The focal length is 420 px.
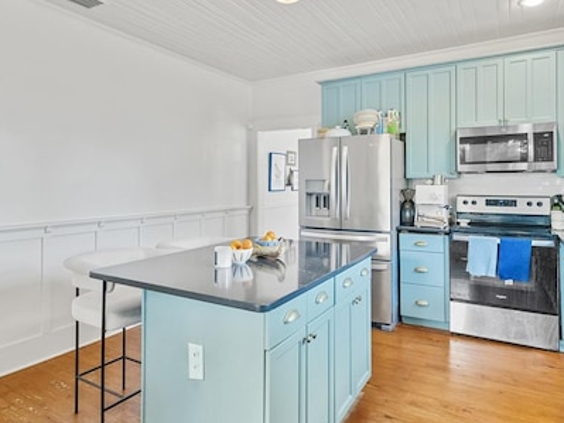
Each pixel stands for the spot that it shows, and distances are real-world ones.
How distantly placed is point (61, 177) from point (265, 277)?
225 cm

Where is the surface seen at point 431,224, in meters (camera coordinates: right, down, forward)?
(1.37, 0.11, 3.87)

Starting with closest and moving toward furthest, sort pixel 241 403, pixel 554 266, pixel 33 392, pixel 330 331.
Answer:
pixel 241 403 → pixel 330 331 → pixel 33 392 → pixel 554 266

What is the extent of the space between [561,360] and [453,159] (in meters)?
1.83

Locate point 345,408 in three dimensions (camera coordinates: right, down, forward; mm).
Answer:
(335, 1036, 2288)

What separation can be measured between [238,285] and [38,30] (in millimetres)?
2684

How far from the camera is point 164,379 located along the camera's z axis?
174cm

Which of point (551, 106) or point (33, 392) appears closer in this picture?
point (33, 392)

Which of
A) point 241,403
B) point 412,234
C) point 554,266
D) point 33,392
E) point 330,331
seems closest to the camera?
point 241,403

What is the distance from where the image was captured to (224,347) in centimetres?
159

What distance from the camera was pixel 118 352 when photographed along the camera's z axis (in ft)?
11.0

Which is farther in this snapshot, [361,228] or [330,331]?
[361,228]

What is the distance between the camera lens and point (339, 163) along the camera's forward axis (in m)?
3.99

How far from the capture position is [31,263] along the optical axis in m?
3.10

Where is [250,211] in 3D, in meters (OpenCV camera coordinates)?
(-0.41, -0.01, 5.43)

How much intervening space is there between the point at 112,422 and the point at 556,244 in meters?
3.30

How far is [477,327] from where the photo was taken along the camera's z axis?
12.0 ft

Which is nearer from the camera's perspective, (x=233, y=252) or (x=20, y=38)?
(x=233, y=252)

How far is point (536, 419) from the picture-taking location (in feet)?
8.09

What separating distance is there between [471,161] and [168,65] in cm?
311

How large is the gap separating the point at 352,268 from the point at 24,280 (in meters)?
2.41

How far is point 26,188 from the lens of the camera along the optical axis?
302 cm

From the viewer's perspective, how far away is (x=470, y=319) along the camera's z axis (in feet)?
12.0
